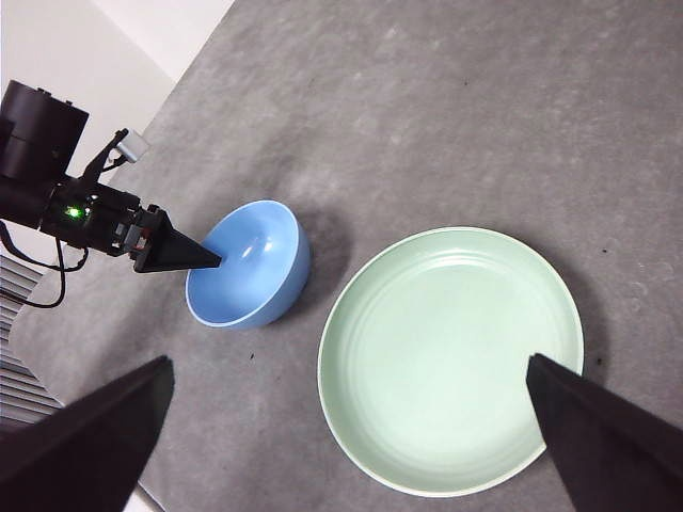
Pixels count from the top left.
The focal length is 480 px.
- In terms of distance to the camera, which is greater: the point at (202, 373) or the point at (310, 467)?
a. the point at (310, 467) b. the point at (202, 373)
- b
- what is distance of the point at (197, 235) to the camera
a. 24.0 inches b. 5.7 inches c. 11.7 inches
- a
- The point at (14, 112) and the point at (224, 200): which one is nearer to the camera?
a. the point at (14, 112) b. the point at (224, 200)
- a
